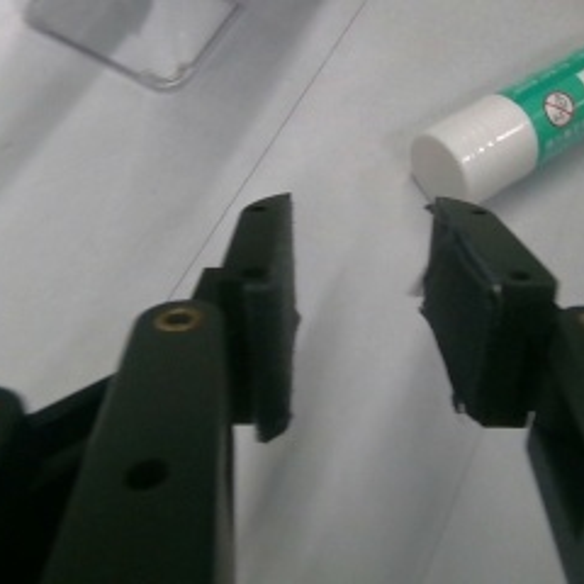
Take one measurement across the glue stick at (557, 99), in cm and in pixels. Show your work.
Physical span ≈ 2.2 cm
Opposite edges: (540, 70), (579, 138)
Span in the image = √((579 - 540)² + (138 - 70)²) = 78 px
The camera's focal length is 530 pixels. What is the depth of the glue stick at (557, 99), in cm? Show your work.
Depth = focal length × physical span / span in the image = 530 × 2.2 / 78 = 14.9 cm
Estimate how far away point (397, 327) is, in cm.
14.9
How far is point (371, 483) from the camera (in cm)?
13.6
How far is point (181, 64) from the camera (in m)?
0.168
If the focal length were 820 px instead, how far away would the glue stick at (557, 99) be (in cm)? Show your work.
Depth = focal length × physical span / span in the image = 820 × 2.2 / 78 = 23.1 cm
